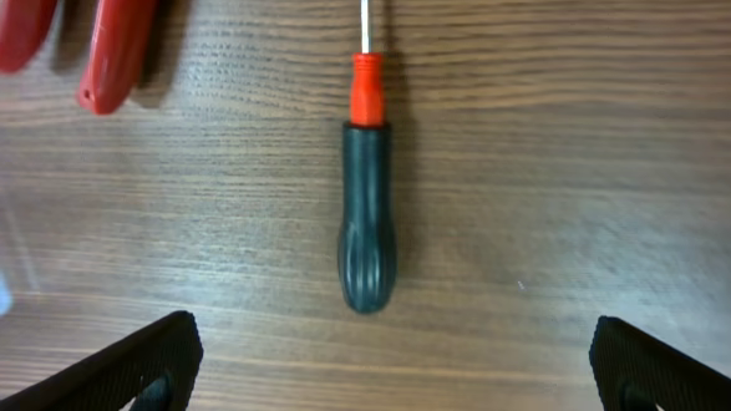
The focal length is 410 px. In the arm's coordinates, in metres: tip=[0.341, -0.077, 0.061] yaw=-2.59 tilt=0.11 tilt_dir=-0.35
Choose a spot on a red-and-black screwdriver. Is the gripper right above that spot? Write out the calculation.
Red-and-black screwdriver: pixel (366, 250)
Where the gripper would land: (408, 213)
Gap right in the picture ≈ -0.014 m
Gap up in the picture ≈ -0.008 m
Picture right, in the arm's axes = (cos(yaw), sin(yaw)) = (cos(-2.59), sin(-2.59)) = (-0.852, -0.524)
Picture up, in the arm's axes = (-sin(yaw), cos(yaw)) = (0.524, -0.852)
Move = gap right × picture right + gap up × picture up = -0.014 × (-0.852, -0.524) + (-0.008) × (0.524, -0.852) = (0.008, 0.014) m
Target = tip + move = (0.341, -0.077) + (0.008, 0.014) = (0.349, -0.063) m
Distance to move = √(0.008² + 0.014²) = 0.016 m
Lined up (within 0.02 m)? 0.016 < 0.02, so yes
